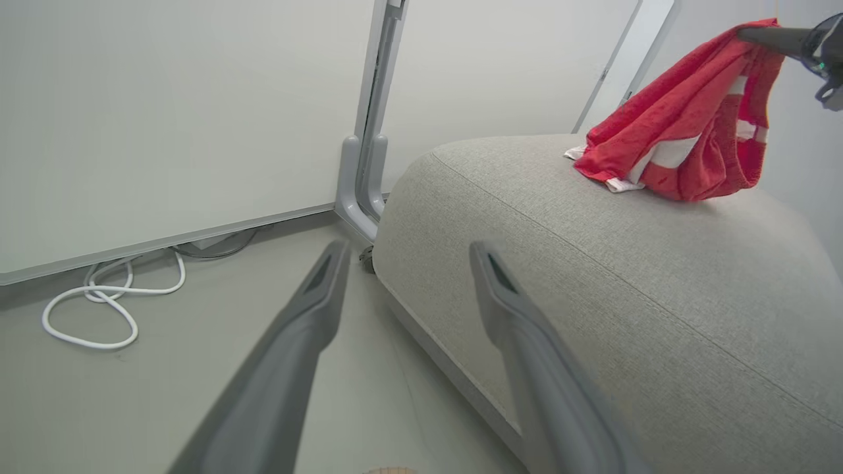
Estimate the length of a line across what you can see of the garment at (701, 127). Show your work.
Actual size: about 16.5 cm
Edges: (661, 75), (747, 187)
Apparent size = sqrt((747 - 661)^2 + (187 - 75)^2) = 141 px
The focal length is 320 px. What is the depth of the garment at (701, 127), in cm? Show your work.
Depth = focal length * actual size / apparent size = 320 * 16.5 / 141 = 37.4 cm
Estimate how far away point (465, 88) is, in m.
0.831
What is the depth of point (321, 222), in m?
0.811
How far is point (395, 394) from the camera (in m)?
0.499
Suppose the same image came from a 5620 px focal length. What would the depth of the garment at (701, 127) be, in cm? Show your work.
Depth = focal length * actual size / apparent size = 5620 * 16.5 / 141 = 657.7 cm
